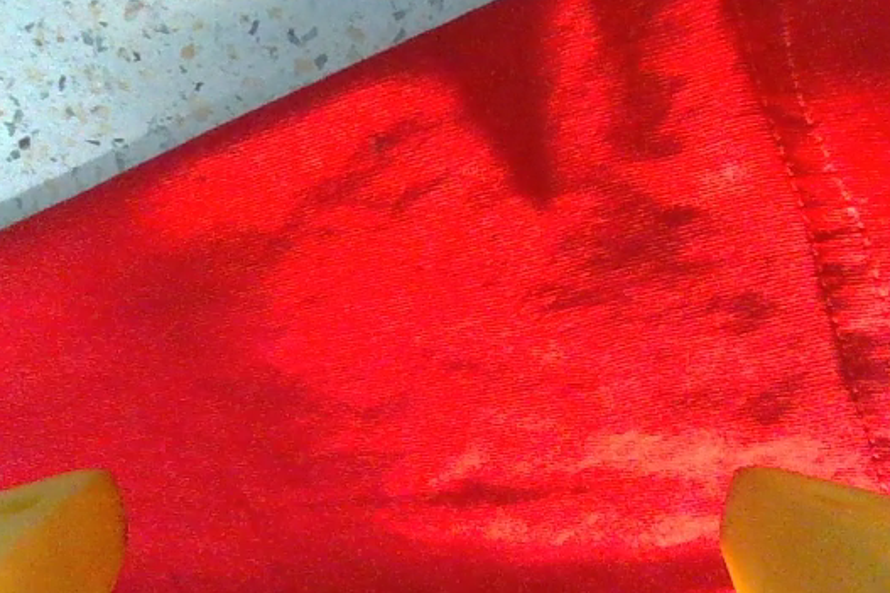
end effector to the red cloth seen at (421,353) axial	0.028 m
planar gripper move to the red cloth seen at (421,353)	right: 0.000 m, then up: 0.006 m
